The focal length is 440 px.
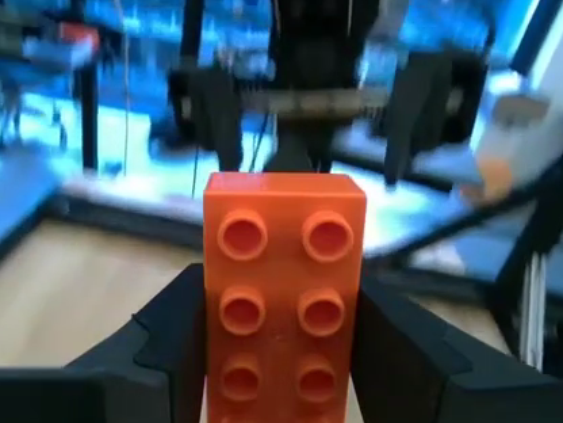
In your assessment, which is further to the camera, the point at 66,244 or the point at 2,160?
the point at 2,160

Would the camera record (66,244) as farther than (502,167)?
No

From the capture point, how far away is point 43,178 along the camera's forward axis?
2378 millimetres

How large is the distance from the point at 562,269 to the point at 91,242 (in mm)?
2681

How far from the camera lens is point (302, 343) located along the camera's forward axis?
0.298 ft

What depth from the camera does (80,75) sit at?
1972 mm

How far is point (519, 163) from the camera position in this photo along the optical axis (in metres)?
3.200

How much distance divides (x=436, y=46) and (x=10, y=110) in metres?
3.044

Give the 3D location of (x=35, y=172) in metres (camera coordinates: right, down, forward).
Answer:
(-1.425, -0.223, 2.402)

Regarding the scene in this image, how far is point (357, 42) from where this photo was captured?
0.934ft

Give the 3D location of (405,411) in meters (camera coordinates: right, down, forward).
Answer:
(0.020, 0.032, 0.072)

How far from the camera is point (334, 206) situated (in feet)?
0.277

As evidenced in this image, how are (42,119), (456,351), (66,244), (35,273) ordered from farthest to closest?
(42,119), (66,244), (35,273), (456,351)

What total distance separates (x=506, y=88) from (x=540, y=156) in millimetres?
536

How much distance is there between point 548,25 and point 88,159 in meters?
3.073

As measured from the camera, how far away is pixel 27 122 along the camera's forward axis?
288.0 centimetres

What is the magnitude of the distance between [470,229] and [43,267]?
59.8 centimetres

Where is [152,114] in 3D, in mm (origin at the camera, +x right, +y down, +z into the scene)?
(-997, -743, 3278)

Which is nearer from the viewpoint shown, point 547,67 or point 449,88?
point 449,88

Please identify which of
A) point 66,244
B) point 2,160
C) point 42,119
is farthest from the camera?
point 42,119

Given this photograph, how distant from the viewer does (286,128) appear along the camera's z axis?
30.3 cm

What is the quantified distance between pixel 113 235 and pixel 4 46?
143.6 cm

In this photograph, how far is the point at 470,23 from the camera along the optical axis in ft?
10.469
